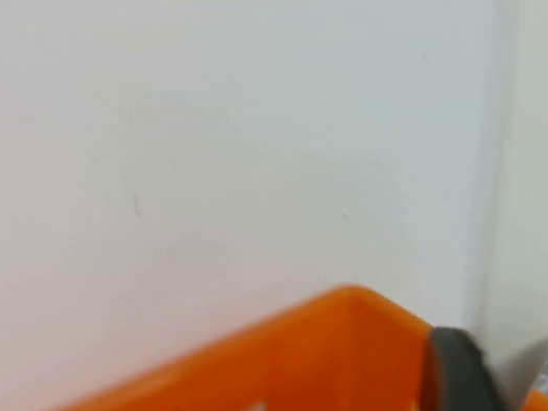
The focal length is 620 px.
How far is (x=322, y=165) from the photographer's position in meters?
0.220

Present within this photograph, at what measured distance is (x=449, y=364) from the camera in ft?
0.309

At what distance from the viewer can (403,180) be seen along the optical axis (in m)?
0.253

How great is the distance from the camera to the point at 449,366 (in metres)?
0.093

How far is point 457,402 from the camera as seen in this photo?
0.274 feet

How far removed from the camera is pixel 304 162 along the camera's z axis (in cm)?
21.3

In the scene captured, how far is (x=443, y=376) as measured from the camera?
9.1 centimetres
